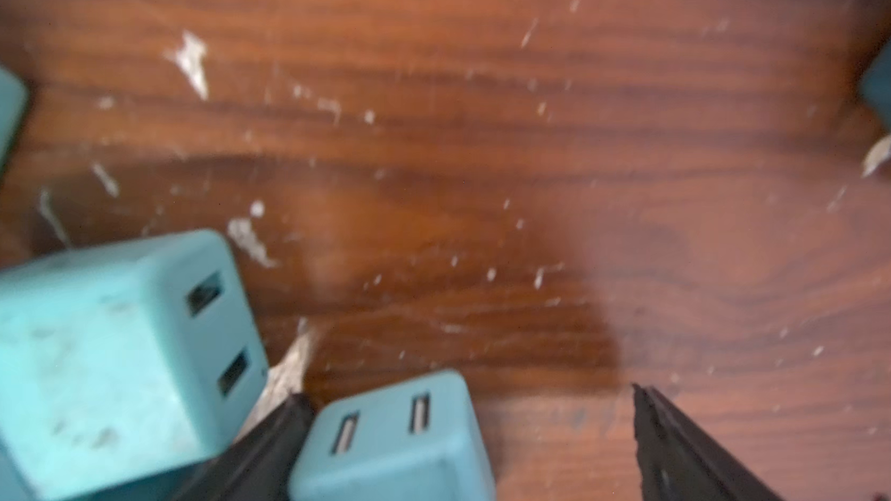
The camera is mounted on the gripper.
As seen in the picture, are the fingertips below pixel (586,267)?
yes
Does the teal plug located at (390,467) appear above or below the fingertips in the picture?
below
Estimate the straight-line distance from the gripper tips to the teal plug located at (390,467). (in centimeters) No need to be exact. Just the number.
3
